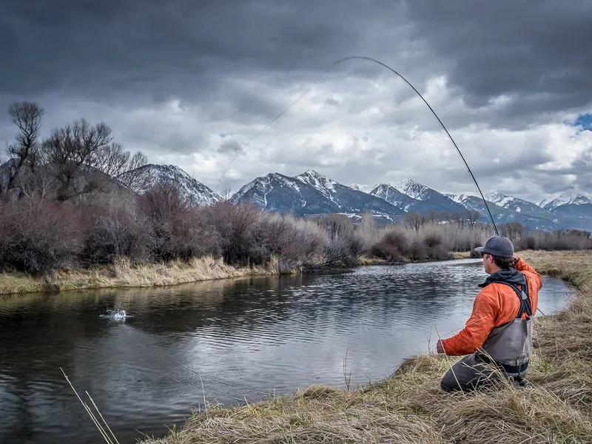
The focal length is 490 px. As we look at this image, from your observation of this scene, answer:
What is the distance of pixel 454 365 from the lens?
5423 mm

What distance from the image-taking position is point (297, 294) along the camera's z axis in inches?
997

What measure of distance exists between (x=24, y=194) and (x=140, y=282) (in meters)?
18.5

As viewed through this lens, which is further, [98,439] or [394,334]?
[394,334]

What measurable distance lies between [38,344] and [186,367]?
4887 millimetres

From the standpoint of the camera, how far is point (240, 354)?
12487 mm

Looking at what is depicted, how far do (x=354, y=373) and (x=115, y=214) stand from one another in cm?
2511

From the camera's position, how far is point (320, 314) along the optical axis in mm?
18856

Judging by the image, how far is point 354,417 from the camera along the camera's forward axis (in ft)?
15.4

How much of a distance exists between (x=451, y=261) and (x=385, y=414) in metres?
65.0

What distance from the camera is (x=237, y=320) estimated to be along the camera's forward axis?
1761 cm

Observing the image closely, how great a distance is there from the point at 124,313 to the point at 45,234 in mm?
10687

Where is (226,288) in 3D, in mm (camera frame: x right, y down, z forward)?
(-3865, 3754, 27740)

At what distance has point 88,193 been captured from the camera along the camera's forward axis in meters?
46.0

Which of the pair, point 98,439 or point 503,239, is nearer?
point 503,239

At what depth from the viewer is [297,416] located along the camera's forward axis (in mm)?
5067

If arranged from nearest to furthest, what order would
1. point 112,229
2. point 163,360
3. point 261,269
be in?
point 163,360, point 112,229, point 261,269

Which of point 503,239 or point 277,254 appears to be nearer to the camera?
point 503,239

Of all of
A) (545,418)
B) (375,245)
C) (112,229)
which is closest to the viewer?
(545,418)

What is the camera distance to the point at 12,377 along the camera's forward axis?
34.3 feet

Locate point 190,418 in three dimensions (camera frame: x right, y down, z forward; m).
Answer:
(-1.47, 2.75, 6.94)

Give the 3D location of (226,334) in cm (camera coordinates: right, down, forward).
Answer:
(-209, 343, 1503)

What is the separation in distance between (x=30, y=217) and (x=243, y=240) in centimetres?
1645
